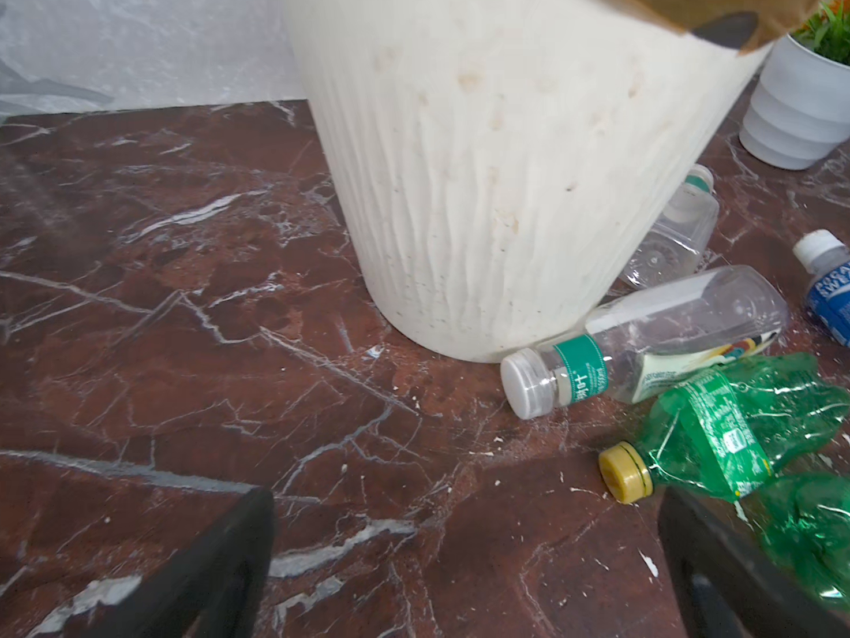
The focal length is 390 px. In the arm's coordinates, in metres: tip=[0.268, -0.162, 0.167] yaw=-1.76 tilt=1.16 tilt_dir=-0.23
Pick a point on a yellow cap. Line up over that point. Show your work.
Yellow cap: at (623, 468)
Spot straight below the gripper: (438, 581)
Offset right in the image ≈ 0.107 m
Offset up in the image ≈ 0.048 m
Image right, in the arm's axes = (cos(yaw), sin(yaw)) = (cos(-1.76), sin(-1.76)) = (-0.188, -0.982)
Image up, in the arm's axes = (-sin(yaw), cos(yaw)) = (0.982, -0.188)
Move = offset right × image right + offset up × image up = 0.107 × (-0.188, -0.982) + 0.048 × (0.982, -0.188) = (0.027, -0.114) m
Goal = tip + move = (0.268, -0.162) + (0.027, -0.114) = (0.295, -0.276) m
Distance to move = √(0.027² + (-0.114)²) = 0.117 m
Lined up to begin with (within 0.02 m)? 0.117 ≥ 0.02, so no
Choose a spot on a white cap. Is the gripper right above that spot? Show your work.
White cap: at (527, 376)
Spot straight below the gripper: (438, 581)
Offset right in the image ≈ 0.049 m
Offset up in the image ≈ 0.093 m
Image right, in the arm's axes = (cos(yaw), sin(yaw)) = (cos(-1.76), sin(-1.76)) = (-0.188, -0.982)
Image up, in the arm's axes = (-sin(yaw), cos(yaw)) = (0.982, -0.188)
Move = offset right × image right + offset up × image up = 0.049 × (-0.188, -0.982) + 0.093 × (0.982, -0.188) = (0.082, -0.066) m
Goal = tip + move = (0.268, -0.162) + (0.082, -0.066) = (0.350, -0.228) m
Distance to move = √(0.082² + (-0.066)²) = 0.105 m
Lined up (within 0.02 m)? 0.105 ≥ 0.02, so no
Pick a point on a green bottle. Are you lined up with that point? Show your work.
Green bottle: at (750, 413)
Spot straight below the gripper: (438, 581)
Offset right in the image ≈ 0.192 m
Offset up in the image ≈ 0.076 m
Image right, in the arm's axes = (cos(yaw), sin(yaw)) = (cos(-1.76), sin(-1.76)) = (-0.188, -0.982)
Image up, in the arm's axes = (-sin(yaw), cos(yaw)) = (0.982, -0.188)
Move = offset right × image right + offset up × image up = 0.192 × (-0.188, -0.982) + 0.076 × (0.982, -0.188) = (0.039, -0.203) m
Goal = tip + move = (0.268, -0.162) + (0.039, -0.203) = (0.307, -0.365) m
Distance to move = √(0.039² + (-0.203)²) = 0.207 m
Lined up (within 0.02 m)? 0.207 ≥ 0.02, so no
